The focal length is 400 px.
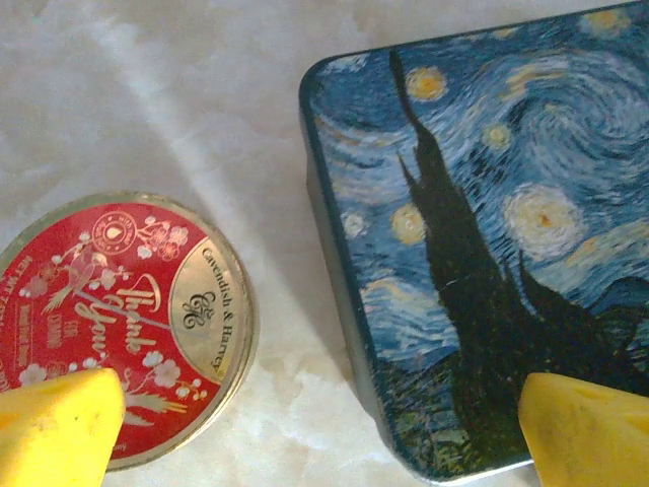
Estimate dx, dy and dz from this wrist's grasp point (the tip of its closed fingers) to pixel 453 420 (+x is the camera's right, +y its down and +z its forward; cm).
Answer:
(3.5, 1.1, 0.9)

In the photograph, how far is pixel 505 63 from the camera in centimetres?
12.9

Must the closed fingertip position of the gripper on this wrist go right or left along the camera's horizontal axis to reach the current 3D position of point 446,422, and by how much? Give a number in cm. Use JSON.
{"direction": "right", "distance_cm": 3.3}

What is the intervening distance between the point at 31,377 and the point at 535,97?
19.2 cm

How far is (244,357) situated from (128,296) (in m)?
0.048

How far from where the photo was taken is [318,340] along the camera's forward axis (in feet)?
0.591

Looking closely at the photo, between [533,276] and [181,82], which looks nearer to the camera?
[533,276]

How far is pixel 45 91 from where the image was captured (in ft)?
0.673

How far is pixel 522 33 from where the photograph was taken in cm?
13.2

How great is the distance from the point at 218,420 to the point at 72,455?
9.9 cm

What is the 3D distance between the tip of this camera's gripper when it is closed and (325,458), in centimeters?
9.3

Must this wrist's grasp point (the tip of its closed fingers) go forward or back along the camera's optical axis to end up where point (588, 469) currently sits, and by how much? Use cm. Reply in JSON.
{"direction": "back", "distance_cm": 2.2}

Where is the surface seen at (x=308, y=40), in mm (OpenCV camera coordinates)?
(-5, -113, 218)

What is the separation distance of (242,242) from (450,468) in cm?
12.7

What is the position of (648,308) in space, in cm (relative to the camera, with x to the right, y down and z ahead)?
(9.4, 1.8, 11.2)

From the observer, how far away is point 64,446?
2.95 inches

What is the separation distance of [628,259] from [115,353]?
16.7 centimetres

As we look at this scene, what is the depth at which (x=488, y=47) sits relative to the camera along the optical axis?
130mm

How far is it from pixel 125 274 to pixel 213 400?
0.056 meters

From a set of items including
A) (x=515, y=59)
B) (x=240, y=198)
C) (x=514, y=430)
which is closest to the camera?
(x=514, y=430)

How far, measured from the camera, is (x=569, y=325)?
0.110 m

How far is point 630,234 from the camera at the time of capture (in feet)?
0.383

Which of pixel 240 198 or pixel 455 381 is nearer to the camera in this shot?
pixel 455 381

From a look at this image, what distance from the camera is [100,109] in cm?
20.4

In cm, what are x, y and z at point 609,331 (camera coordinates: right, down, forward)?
(8.1, 2.4, 11.0)

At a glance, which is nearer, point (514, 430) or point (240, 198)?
point (514, 430)

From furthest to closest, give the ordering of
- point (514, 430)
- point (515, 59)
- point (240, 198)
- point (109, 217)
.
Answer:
point (240, 198) > point (109, 217) > point (515, 59) > point (514, 430)
